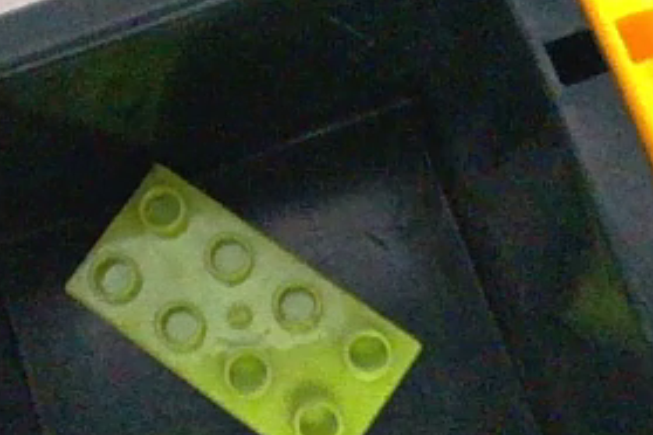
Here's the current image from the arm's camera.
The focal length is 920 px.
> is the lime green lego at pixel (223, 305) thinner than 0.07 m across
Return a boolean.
True
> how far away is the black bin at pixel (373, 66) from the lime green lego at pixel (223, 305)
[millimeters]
Approximately 53 mm
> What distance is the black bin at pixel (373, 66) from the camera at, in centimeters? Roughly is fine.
Approximately 17 cm
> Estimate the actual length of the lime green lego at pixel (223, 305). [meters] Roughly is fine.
Approximately 0.06 m
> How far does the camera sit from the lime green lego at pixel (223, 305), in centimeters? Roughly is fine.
Approximately 18 cm
